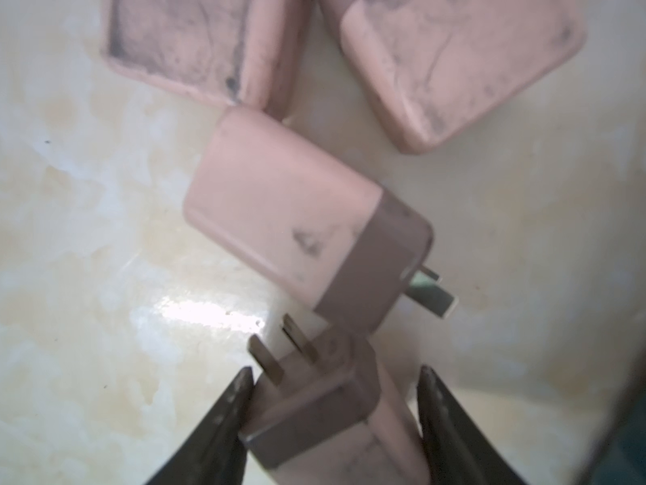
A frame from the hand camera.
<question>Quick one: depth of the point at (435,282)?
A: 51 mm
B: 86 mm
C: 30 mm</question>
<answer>B</answer>
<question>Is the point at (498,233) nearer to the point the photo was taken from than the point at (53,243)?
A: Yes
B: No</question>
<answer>A</answer>
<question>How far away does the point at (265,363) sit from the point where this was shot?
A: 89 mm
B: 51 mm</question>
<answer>A</answer>
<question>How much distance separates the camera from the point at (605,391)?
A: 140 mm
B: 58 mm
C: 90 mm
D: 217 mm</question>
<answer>C</answer>
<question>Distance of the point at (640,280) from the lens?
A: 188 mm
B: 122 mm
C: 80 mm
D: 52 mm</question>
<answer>C</answer>
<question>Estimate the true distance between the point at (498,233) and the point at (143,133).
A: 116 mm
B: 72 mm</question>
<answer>A</answer>
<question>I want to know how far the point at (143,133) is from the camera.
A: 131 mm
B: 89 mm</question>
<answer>B</answer>
